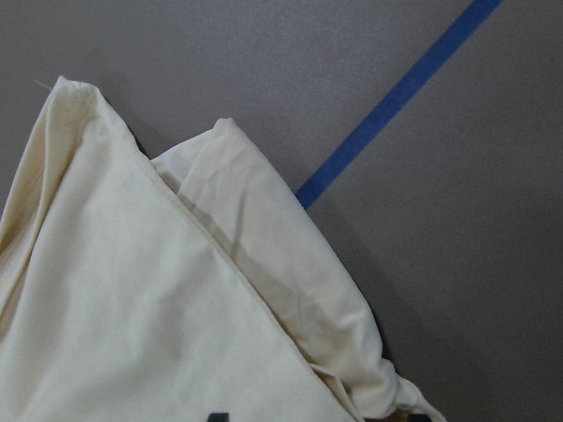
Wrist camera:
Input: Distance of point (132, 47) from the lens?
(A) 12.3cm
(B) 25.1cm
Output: B
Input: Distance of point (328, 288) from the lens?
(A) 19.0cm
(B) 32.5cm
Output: A
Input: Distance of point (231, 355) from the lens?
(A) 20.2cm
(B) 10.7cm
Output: A
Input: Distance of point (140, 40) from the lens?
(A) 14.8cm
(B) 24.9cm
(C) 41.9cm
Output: B
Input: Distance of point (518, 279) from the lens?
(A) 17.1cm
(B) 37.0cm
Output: A
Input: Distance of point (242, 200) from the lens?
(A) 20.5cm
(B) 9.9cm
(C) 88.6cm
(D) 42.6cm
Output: A
